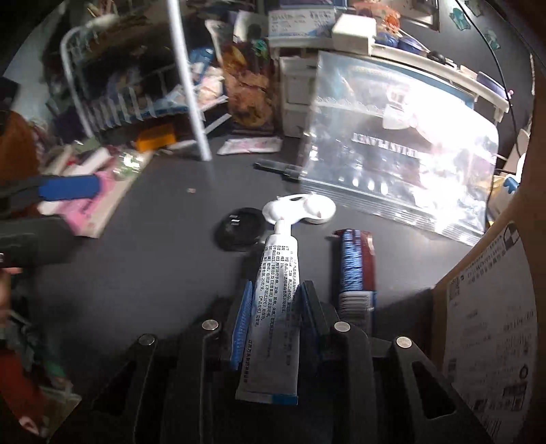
Query: I need to know which is nearer the camera, pixel [250, 105] or pixel [389, 110].
Result: pixel [389, 110]
Query: I need to know which is nearer the camera, pixel [323, 210] or pixel [217, 287].
Result: pixel [217, 287]
Query: Give me the depth of pixel [104, 290]. Measure in cm. Leave out the unit.
Result: 15.1
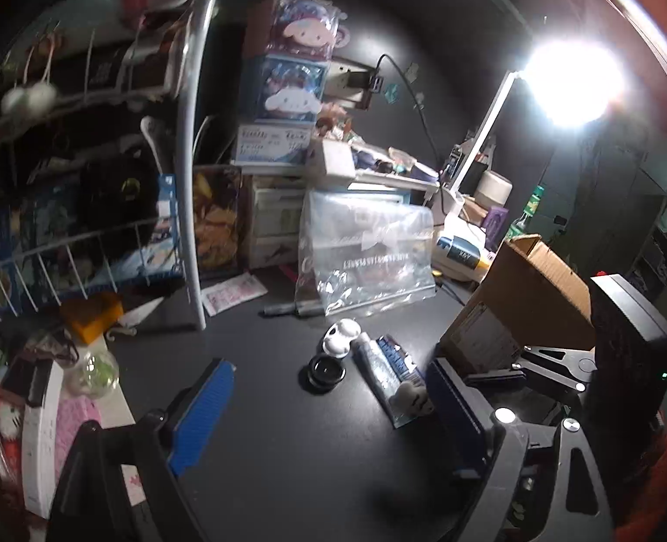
Query: I need to know which is nearer the camera, pixel [463, 416] or pixel [476, 376].
Result: pixel [463, 416]
Query: I need to know which is nearer the camera, pixel [466, 394] or pixel [225, 232].
Result: pixel [466, 394]
Query: Give me the depth of pixel [326, 322]. Measure in cm. Leave out the unit.
Result: 33.1
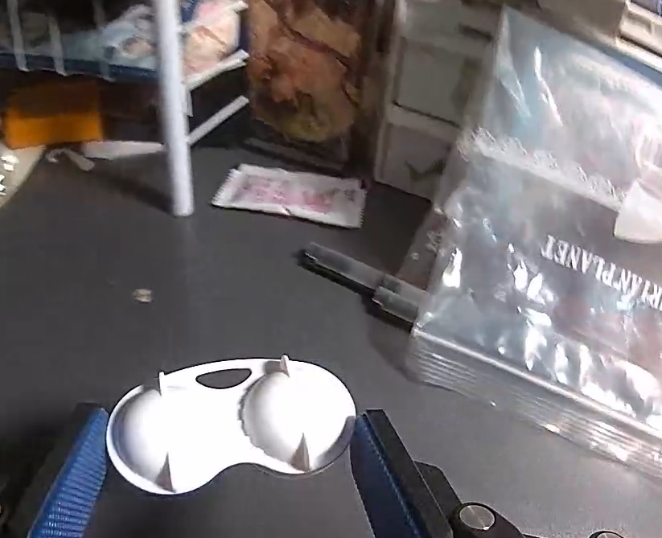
Query: I need to know which is nearer the camera, pixel [14, 382] or pixel [334, 216].
Result: pixel [14, 382]
Query: I need to know which is nearer the camera, pixel [209, 264] or pixel [391, 188].
Result: pixel [209, 264]
Query: Give me the depth of pixel [65, 142]. Measure in cm. Leave out the unit.
Result: 31.7
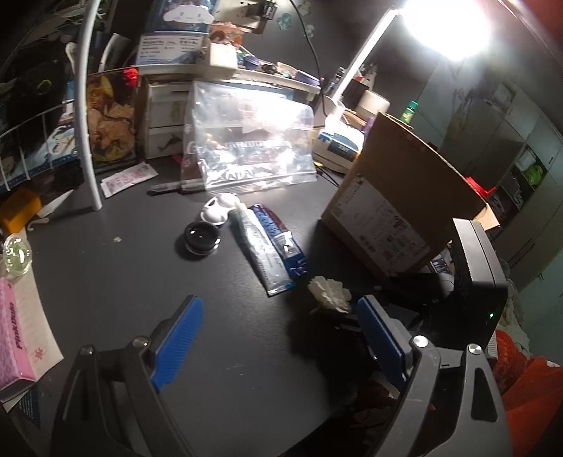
Query: I need to know which is nearer the camera, pixel [409, 82] or pixel [185, 192].
Result: pixel [185, 192]
Query: I need to know which is nearer the camera, pixel [362, 158] or pixel [196, 390].
Result: pixel [196, 390]
Query: Give me the depth of pixel [271, 235]. Measure in cm. Leave out the unit.
Result: 24.9
